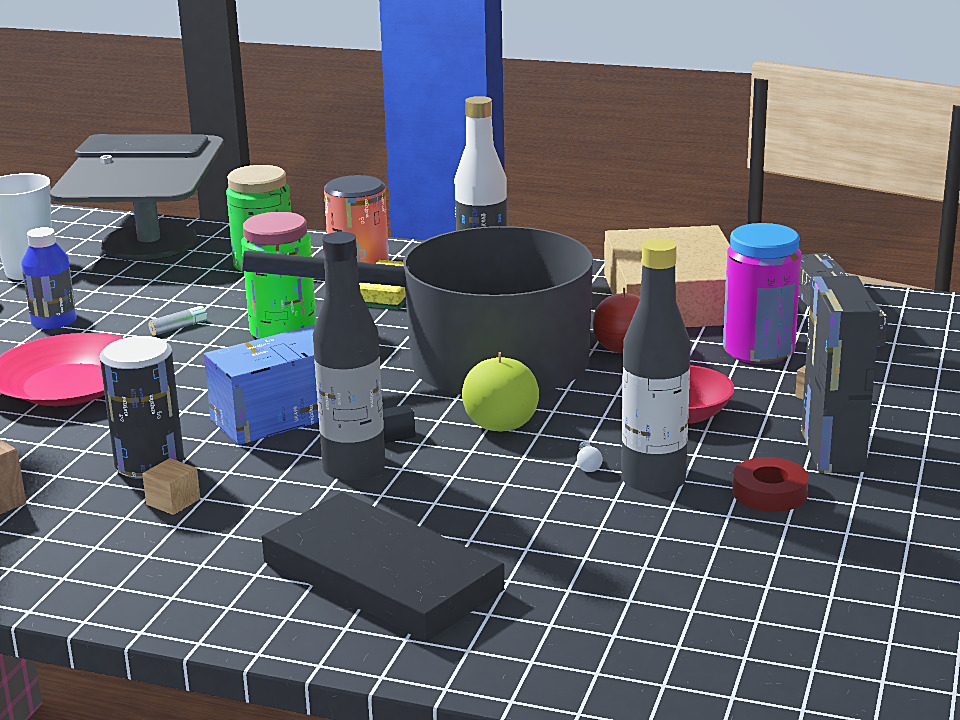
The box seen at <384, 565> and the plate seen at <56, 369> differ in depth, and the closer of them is the box.
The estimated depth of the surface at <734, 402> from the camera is 1.64 m.
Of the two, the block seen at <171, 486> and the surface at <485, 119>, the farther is the surface at <485, 119>.
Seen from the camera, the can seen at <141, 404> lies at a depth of 1.49 m.
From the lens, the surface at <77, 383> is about 1.71 m away.
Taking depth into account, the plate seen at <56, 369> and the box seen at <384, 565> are 0.58 m apart.
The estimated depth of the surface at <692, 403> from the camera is 1.63 m.
